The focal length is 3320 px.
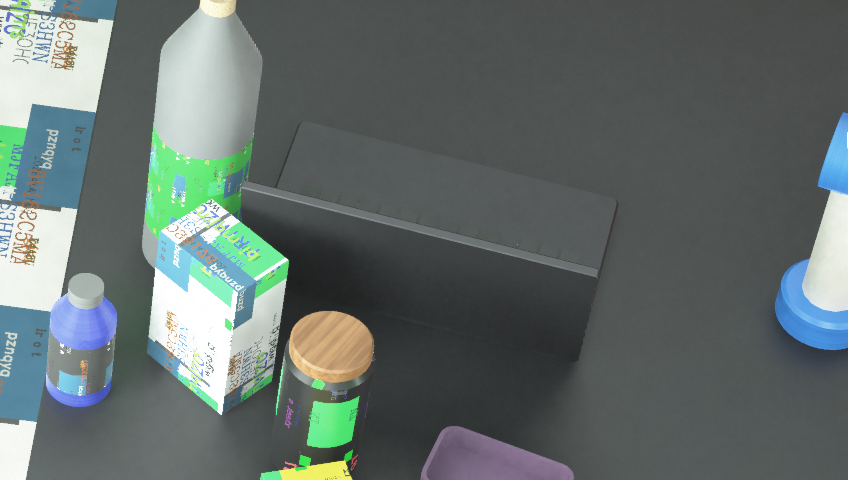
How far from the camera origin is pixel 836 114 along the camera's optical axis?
3.248 metres

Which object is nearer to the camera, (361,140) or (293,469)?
(293,469)

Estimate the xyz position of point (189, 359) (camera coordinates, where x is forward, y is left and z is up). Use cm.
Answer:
(286.8, 20.3, -10.3)

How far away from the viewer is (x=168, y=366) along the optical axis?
2898 millimetres

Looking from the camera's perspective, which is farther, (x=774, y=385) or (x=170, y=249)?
(x=774, y=385)

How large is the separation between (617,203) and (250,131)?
15.94 inches

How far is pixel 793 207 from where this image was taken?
314.9 cm

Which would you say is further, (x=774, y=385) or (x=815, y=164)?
(x=815, y=164)

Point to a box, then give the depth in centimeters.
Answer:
[216,306], 279.7 centimeters

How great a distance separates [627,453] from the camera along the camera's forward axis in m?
2.905

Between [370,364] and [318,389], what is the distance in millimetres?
51

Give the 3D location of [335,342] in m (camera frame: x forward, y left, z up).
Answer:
(2.747, 0.073, -0.085)

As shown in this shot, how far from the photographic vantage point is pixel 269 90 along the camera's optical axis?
10.394 feet

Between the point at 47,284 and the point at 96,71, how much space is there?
369mm

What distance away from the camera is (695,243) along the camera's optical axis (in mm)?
3098

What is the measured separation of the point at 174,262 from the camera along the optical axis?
2811mm

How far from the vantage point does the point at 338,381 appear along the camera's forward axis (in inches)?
107.62

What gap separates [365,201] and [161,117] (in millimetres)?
271
